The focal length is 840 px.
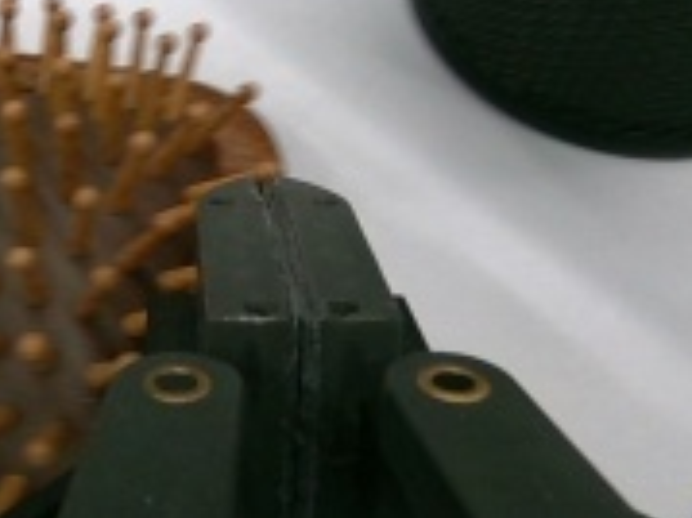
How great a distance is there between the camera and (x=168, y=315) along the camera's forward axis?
8.4 centimetres

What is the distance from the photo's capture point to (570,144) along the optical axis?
16.2 cm

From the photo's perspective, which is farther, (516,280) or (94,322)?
(516,280)

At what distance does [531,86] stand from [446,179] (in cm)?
2.3

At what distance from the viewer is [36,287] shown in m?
0.096

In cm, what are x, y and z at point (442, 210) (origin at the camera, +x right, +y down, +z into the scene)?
(1.6, -0.9, 15.2)

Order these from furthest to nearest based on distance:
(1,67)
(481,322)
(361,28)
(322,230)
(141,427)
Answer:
(361,28), (481,322), (1,67), (322,230), (141,427)

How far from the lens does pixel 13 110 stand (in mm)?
101

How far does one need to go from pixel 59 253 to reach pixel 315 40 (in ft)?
0.277

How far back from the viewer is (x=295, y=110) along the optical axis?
0.158 m

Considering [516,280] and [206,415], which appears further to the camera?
[516,280]

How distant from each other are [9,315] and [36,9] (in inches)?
3.55

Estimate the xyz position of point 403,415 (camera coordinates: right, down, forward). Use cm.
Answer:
(0.4, 1.2, 6.6)

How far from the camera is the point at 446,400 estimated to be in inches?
2.64

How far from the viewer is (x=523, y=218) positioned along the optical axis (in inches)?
6.04

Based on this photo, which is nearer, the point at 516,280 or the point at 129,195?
the point at 129,195

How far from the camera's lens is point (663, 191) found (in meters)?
0.160

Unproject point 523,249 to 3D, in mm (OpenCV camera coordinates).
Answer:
(29, -2, 151)

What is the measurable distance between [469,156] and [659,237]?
3.4 cm

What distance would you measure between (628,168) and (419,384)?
10.6 centimetres

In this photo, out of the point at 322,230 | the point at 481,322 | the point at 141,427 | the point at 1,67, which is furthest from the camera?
the point at 481,322

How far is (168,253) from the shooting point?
0.334 ft

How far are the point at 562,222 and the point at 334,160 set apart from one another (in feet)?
0.133
